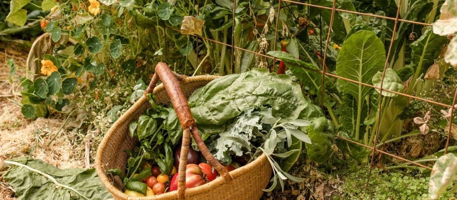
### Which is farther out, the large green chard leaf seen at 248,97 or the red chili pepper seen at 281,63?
the red chili pepper

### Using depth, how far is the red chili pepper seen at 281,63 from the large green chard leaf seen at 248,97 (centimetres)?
approx. 25.2 cm

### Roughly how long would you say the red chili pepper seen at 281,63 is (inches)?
approx. 3.7 in

